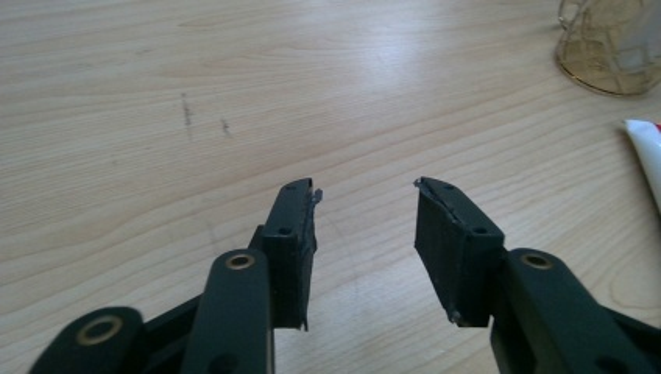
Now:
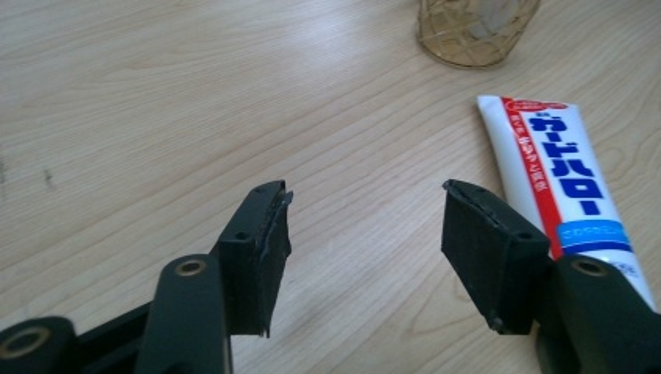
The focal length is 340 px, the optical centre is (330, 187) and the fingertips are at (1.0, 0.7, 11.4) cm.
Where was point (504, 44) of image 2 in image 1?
[653, 76]
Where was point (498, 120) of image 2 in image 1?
[651, 144]
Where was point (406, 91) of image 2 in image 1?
[547, 106]
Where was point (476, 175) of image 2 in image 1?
[624, 192]
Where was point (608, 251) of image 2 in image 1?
out of view
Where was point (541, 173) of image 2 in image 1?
out of view
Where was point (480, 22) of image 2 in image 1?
[640, 50]
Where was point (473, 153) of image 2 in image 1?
[620, 172]
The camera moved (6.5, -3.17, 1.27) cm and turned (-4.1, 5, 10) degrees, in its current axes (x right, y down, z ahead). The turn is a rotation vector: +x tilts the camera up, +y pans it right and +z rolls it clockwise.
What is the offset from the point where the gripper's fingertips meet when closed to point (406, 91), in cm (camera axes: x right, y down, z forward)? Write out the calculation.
In image 1: (547, 106)
Lens distortion: small
With the camera's turn undone = (547, 106) rotated by (4.1, -5, -10) degrees = (493, 51)
Disparity in x = 493 - 406 = 87 px
Pixels from centre = 493 - 330 = 163 px
Depth = (focal length * move right - pixels from centre * move ahead) / disparity = (340 * 6.5 - 163 * 1.27) / 87 = (2210 - 207.01) / 87 = 2002.99 / 87 = 23.0 cm
Right of the camera = (x - centre x) * depth / focal length = (406 - 330) * 23.0 / 340 = 5.1 cm
Down from the camera = (y - centre y) * depth / focal length = (91 - 187) * 23.0 / 340 = -6.5 cm
From the fingertips = (right, down, depth) - fingertips = (5.1, -6.5, 23.0) - (1.0, 0.7, 11.4) = (4.1, -7.2, 11.6) cm
Between the fingers? no
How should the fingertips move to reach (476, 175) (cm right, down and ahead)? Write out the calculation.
In image 1: (624, 192)
Lens distortion: small
With the camera's turn undone = (624, 192) rotated by (4.1, -5, -10) degrees = (572, 123)
Disparity in x = 572 - 476 = 96 px
Pixels from centre = 572 - 330 = 242 px
Depth = (focal length * move right - pixels from centre * move ahead) / disparity = (340 * 6.5 - 242 * 1.27) / 96 = (2210 - 307.34) / 96 = 1902.66 / 96 = 19.8 cm
Right of the camera = (x - centre x) * depth / focal length = (476 - 330) * 19.8 / 340 = 8.5 cm
Down from the camera = (y - centre y) * depth / focal length = (175 - 187) * 19.8 / 340 = -0.7 cm
From the fingertips = (right, down, depth) - fingertips = (8.5, -0.7, 19.8) - (1.0, 0.7, 11.4) = (7.5, -1.4, 8.4) cm
Between the fingers? no
